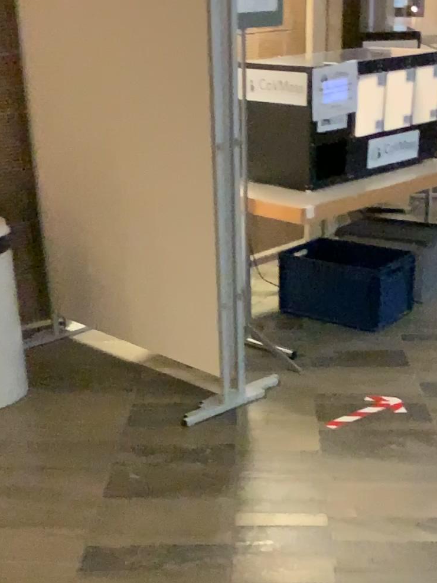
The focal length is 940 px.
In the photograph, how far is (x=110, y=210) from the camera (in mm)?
4028

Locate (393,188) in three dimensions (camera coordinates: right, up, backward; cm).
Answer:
(83, 48, -449)

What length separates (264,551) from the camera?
9.12 ft

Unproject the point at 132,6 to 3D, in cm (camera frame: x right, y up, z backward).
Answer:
(-32, 105, -361)

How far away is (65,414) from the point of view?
3.79m

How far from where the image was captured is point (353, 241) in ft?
16.2

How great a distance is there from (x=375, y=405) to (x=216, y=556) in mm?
1193

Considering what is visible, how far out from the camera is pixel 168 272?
150 inches

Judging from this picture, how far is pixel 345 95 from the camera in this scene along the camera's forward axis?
428 cm

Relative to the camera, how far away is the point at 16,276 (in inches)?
180

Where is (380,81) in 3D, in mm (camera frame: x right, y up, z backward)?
(762, 980, -4517)

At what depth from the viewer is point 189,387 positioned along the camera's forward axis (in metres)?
3.97

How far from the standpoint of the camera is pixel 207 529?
291cm

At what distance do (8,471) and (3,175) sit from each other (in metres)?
1.63
